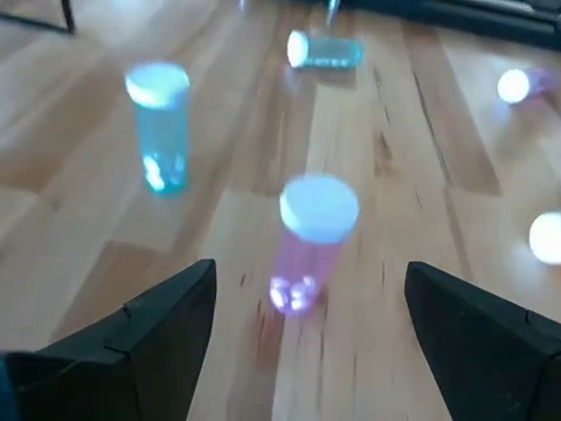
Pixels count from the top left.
Estimate how far from the lens the spot at pixel 87,223 is. (in centimeters) Format: JSON
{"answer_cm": 18.5}
Estimate how far from the lens the upright pink bottle located at 311,239 is. (in centimeters) Format: JSON
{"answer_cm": 12.3}
Estimate how far from the lens the upright pale green bottle located at 159,126 is. (in centimeters) Format: JSON
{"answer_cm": 17.4}
